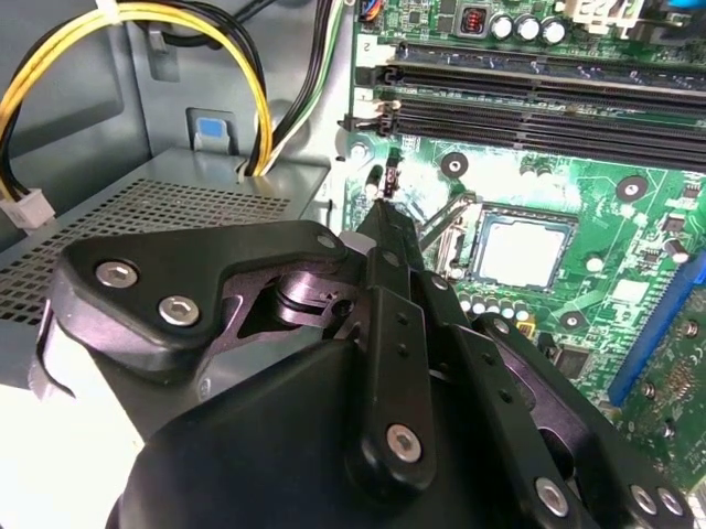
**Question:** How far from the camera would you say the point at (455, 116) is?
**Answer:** 7.0 inches

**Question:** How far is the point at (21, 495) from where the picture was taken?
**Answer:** 5.0 inches

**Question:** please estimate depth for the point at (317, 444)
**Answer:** 2.6 inches

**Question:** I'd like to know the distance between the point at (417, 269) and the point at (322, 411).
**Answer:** 2.7 inches

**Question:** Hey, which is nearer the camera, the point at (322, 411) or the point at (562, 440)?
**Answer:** The point at (322, 411)

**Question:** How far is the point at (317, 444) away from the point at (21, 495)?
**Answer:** 4.7 inches

